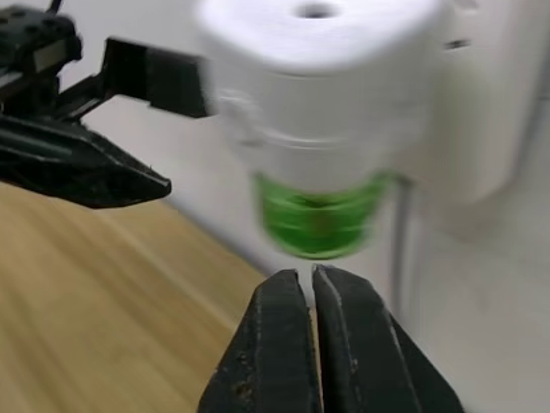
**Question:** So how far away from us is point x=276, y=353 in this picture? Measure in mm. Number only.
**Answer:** 69

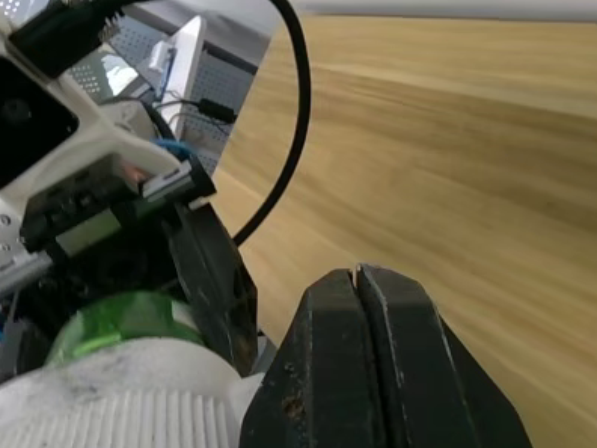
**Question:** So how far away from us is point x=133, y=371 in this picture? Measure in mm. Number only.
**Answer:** 96

